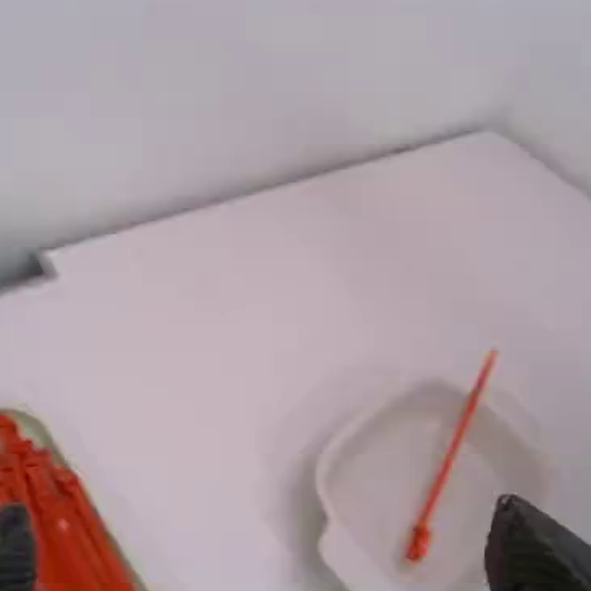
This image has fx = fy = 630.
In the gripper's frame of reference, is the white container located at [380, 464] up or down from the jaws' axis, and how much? The gripper's vertical error to the white container located at [380, 464], expressed in its own frame, is 25.2 centimeters down.
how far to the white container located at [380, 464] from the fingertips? Right now, the white container located at [380, 464] is 41.3 centimeters from the gripper tips.
